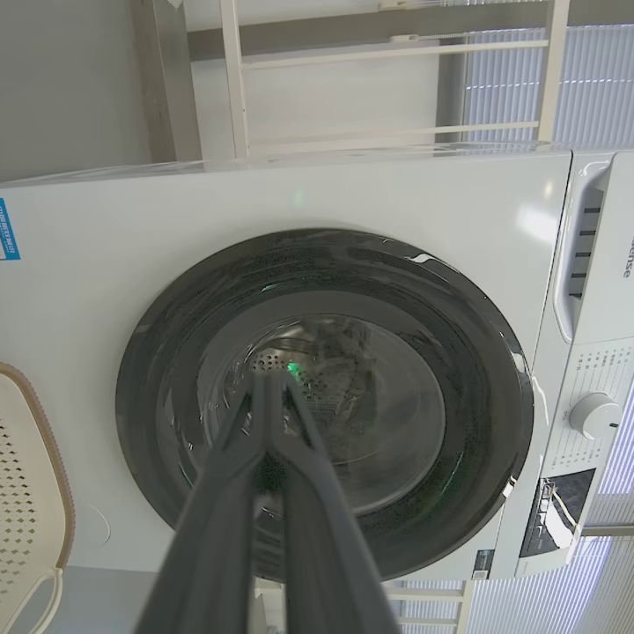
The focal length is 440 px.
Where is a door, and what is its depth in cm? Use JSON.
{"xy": [474, 387], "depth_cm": 45.3}
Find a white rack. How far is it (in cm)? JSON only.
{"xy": [398, 55], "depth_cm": 89.1}
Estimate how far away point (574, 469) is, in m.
0.517
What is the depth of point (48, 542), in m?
0.519
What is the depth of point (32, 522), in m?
0.528
